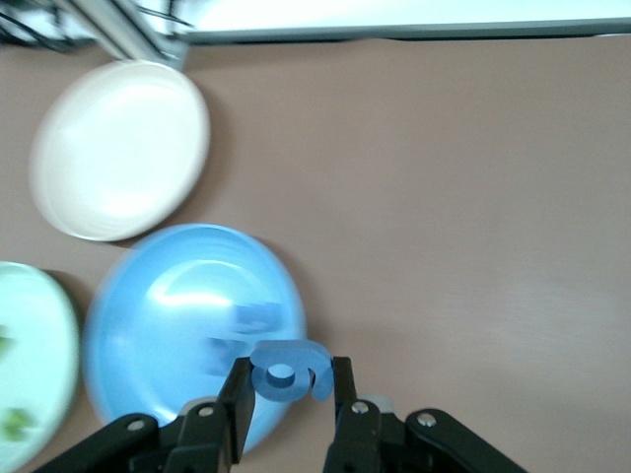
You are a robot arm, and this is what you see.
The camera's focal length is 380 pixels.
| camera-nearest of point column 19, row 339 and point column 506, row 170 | Point column 506, row 170 |
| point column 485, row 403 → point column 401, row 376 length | 6cm |
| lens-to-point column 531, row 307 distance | 29cm |
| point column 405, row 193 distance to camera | 33cm |
